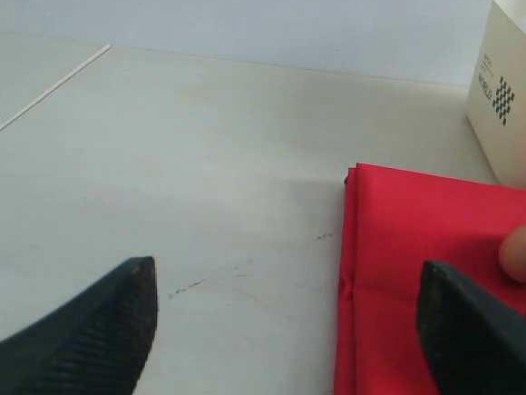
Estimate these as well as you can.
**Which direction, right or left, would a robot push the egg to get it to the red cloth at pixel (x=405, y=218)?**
left

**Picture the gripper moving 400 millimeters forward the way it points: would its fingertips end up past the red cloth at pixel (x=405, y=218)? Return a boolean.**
true

